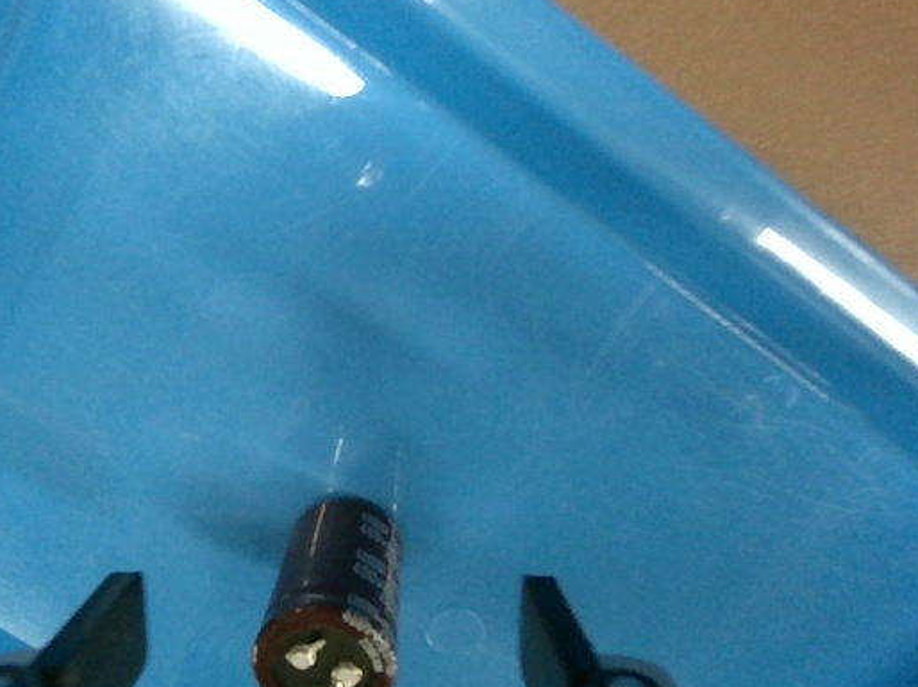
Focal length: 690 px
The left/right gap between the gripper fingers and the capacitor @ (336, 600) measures 2 millimeters right.
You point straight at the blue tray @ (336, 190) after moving 2 millimeters right and 101 millimeters up.
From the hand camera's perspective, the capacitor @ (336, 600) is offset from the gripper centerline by 14 millimeters up.
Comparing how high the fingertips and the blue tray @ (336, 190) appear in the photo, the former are lower.
